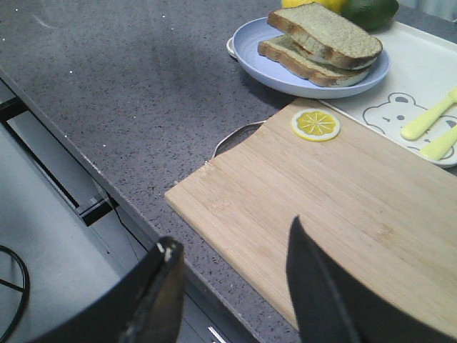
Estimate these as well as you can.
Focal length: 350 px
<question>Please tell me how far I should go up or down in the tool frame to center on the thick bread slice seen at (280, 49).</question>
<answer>46 millimeters up</answer>
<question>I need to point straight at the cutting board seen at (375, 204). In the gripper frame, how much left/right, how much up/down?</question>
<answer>145 millimeters to the right and 92 millimeters down</answer>
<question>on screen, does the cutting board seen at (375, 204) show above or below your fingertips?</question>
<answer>above</answer>
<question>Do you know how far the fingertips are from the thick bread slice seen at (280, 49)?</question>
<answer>about 442 millimeters</answer>
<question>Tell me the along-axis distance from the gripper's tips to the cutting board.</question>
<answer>about 221 millimeters</answer>
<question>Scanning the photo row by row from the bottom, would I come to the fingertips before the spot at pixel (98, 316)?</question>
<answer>no</answer>
